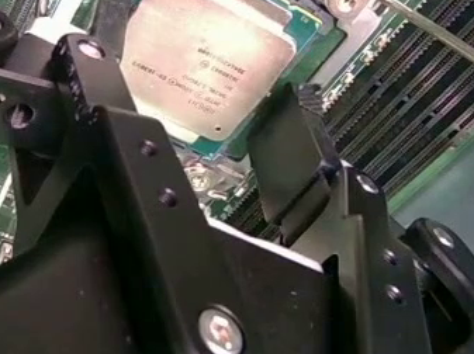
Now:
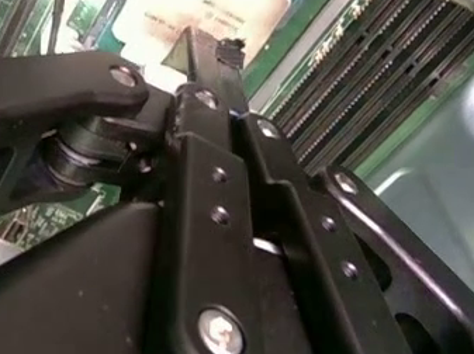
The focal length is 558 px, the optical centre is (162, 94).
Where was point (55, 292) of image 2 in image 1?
on the gripper
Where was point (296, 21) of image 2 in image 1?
[301, 68]
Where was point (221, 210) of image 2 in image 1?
on the gripper
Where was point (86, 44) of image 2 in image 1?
hidden
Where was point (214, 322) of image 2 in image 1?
on the gripper
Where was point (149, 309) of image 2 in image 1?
on the gripper
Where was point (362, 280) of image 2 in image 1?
on the gripper
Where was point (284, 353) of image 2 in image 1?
on the gripper
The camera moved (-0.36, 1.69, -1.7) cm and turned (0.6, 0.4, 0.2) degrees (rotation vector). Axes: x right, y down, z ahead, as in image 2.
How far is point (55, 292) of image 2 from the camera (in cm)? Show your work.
In image 1: it moves with the camera, so can't triangulate
Depth ≈ 6.5 cm
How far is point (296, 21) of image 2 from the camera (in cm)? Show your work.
In image 1: (301, 68)
Lens distortion: small
Without the rotation = (301, 68) rotated by (-0.6, -0.4, -0.2) degrees = (297, 73)
Shift in y = 73 - 21 = 52 px
Pixels from centre = 73 - 94 = -21 px
Depth = (focal length · move down - pixels from centre · move ahead) / shift = (558 · 1.69 - (-21) · (-1.7)) / 52 = (943.02 - 35.7) / 52 = 907.32 / 52 = 17.4 cm
